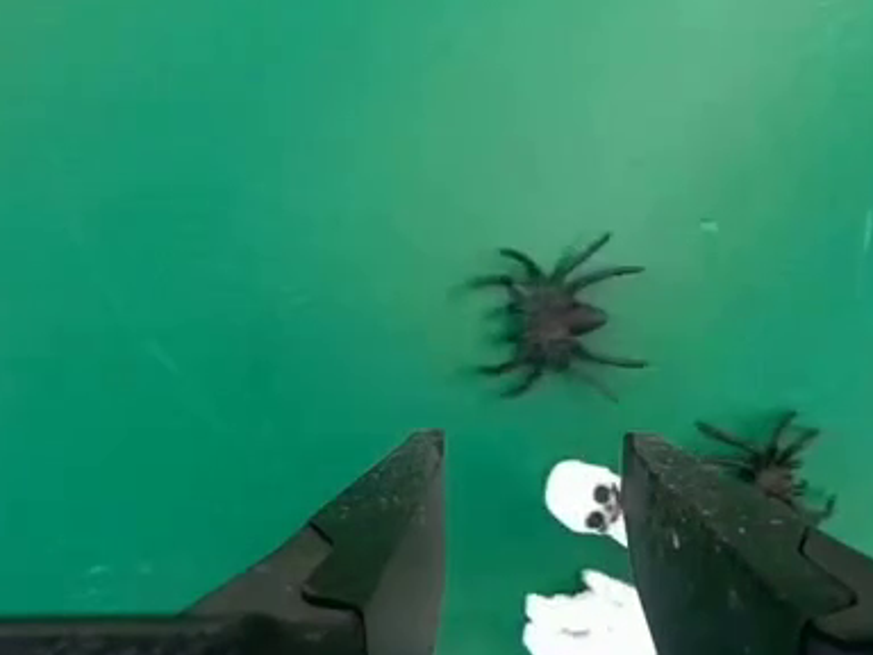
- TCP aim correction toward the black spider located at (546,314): Right 0.004 m / up 0.013 m
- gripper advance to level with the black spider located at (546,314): 0.030 m
